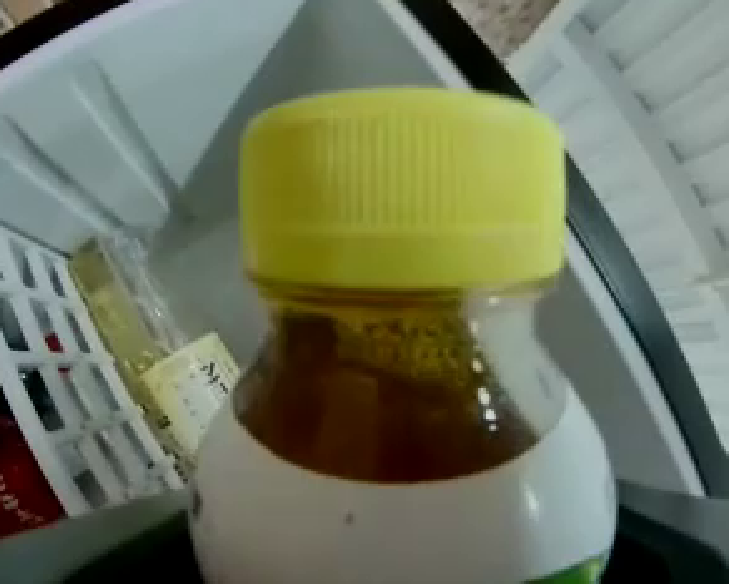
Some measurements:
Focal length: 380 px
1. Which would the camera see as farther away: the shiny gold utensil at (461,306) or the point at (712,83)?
not in the image
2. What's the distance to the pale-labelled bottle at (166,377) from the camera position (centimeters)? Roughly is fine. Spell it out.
twenty centimetres
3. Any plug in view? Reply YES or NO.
NO
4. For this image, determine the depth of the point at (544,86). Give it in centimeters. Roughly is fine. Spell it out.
one hundred eighty-six centimetres
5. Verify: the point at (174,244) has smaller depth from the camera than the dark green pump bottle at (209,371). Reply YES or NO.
can't see any dark green pump bottle
